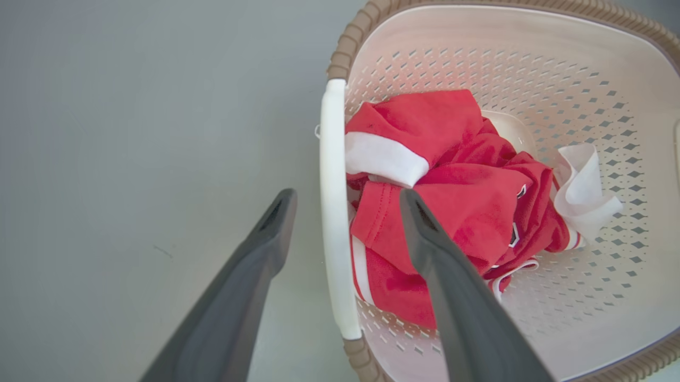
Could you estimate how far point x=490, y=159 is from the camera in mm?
224 millimetres
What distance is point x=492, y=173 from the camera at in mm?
157 millimetres
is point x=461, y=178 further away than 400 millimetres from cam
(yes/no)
no
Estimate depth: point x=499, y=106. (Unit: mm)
259 millimetres
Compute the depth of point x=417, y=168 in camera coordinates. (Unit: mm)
137 millimetres
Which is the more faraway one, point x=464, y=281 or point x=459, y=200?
point x=459, y=200
